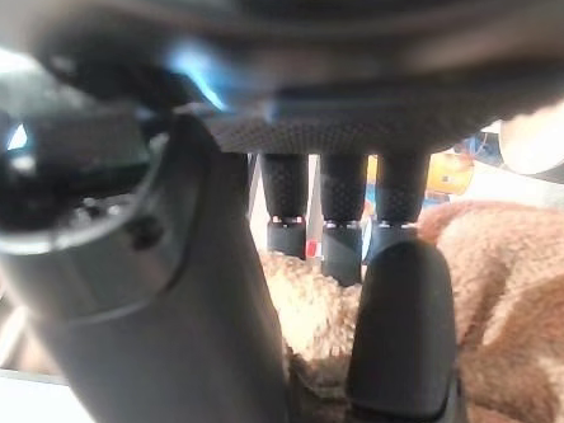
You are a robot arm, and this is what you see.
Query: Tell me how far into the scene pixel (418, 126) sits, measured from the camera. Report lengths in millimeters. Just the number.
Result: 69
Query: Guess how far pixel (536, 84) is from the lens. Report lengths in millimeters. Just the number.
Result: 57
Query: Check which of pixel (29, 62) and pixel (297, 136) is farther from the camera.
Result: pixel (297, 136)
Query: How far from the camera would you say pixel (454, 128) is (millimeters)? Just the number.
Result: 68
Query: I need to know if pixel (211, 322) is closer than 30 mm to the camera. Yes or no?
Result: no
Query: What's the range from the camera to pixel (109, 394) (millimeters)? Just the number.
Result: 60
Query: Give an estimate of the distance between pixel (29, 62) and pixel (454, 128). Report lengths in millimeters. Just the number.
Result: 63
